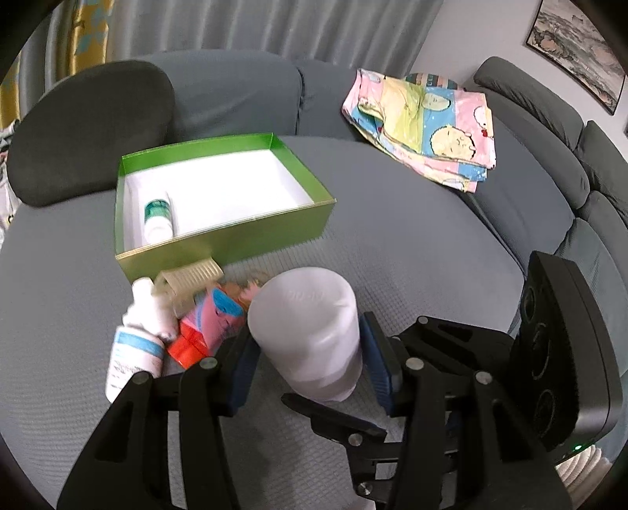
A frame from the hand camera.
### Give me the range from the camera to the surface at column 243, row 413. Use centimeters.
About 17.7 cm from the camera.

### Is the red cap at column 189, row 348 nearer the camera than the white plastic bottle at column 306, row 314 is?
Nope

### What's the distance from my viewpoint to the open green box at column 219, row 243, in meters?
About 0.234 m from the camera.

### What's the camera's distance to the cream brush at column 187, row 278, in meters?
About 0.201 m.

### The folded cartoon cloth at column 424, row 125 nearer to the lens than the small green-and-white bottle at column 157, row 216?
Nope

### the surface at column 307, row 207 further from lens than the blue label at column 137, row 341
Yep

